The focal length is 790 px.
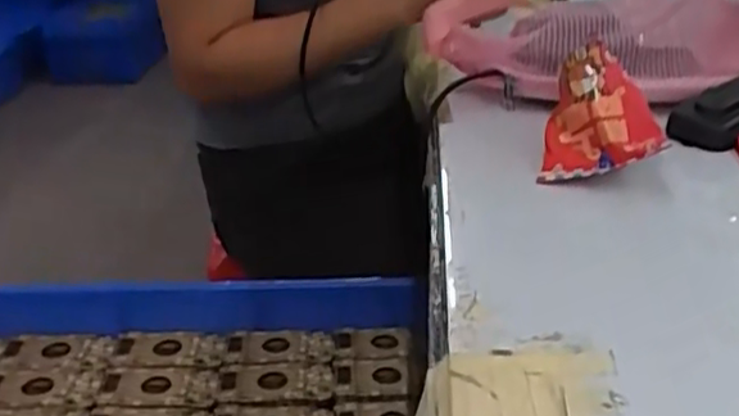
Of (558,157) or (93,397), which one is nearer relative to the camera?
(558,157)

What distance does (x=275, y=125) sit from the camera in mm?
874

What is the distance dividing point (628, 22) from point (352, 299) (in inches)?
13.46

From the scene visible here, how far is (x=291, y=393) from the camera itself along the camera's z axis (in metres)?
0.662

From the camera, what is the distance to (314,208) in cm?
106.0

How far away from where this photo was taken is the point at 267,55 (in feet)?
2.698

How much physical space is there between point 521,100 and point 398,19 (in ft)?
0.761

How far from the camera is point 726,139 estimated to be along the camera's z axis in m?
0.576

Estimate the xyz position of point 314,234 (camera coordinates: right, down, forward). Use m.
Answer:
(-0.078, 0.038, 1.137)

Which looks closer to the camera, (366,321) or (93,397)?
(93,397)

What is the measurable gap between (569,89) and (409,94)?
271 millimetres

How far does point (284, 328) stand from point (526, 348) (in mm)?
398

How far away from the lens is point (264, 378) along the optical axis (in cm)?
67.5

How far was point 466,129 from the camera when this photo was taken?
648mm

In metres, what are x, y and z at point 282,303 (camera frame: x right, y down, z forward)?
(-0.079, 0.087, 0.721)

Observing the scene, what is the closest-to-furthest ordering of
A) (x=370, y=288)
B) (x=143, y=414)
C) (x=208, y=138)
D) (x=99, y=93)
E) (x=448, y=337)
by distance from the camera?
(x=448, y=337) → (x=143, y=414) → (x=370, y=288) → (x=208, y=138) → (x=99, y=93)

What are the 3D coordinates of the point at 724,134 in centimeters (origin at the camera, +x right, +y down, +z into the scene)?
(26.0, -5.4, 57.6)

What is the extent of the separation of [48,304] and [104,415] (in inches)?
5.01

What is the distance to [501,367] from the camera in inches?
13.99

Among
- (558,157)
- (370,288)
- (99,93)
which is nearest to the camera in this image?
(558,157)

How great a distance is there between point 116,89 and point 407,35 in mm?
1767

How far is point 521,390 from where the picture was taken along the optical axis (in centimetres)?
33.8

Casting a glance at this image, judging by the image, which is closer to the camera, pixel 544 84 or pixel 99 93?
pixel 544 84
